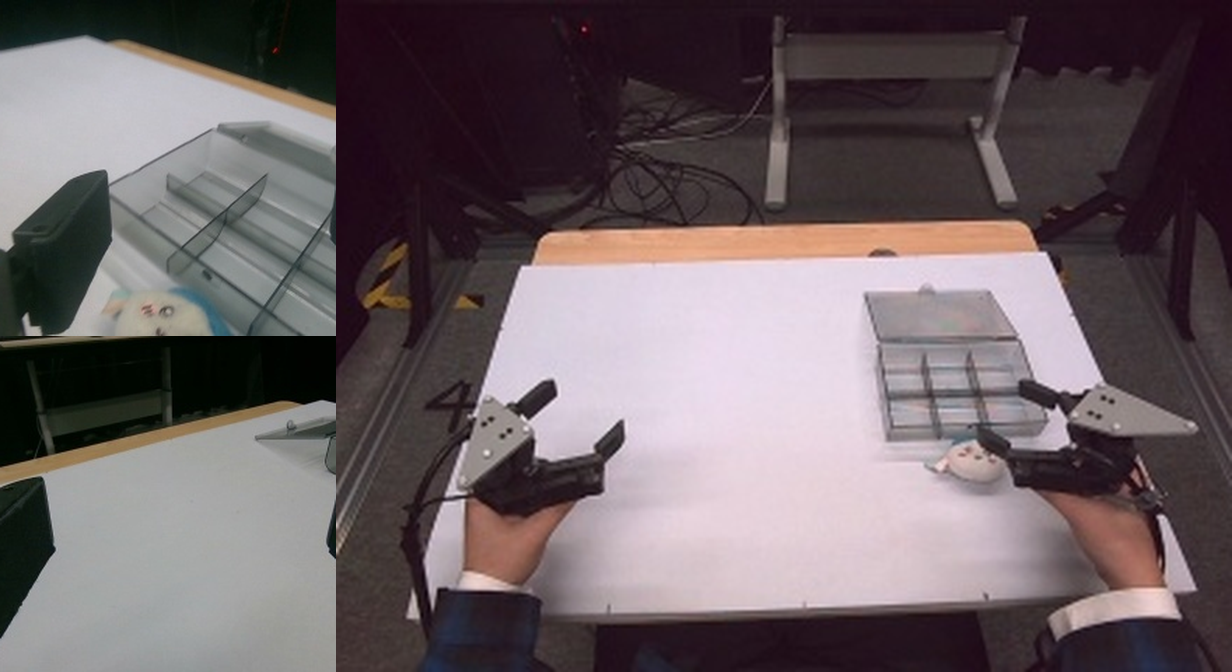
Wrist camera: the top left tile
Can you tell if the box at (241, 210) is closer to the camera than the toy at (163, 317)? No.
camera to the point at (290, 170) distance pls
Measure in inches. Around 9.2 in.
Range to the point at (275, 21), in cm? Around 187.9 cm.
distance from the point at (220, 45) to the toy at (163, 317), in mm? Around 1916 mm.
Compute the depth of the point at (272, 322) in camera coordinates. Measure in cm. Around 14.1 cm.
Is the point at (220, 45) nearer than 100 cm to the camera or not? No.
